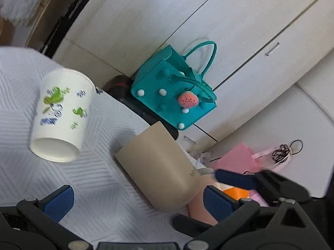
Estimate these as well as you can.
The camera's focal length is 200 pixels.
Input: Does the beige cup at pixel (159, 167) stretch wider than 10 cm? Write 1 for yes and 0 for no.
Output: 0
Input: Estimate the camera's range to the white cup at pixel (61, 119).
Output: ~17.6 cm
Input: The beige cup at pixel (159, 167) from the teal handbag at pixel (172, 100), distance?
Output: ~53.5 cm
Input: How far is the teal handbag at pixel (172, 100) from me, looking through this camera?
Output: ~72.9 cm
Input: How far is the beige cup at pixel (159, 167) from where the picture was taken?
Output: ~23.6 cm
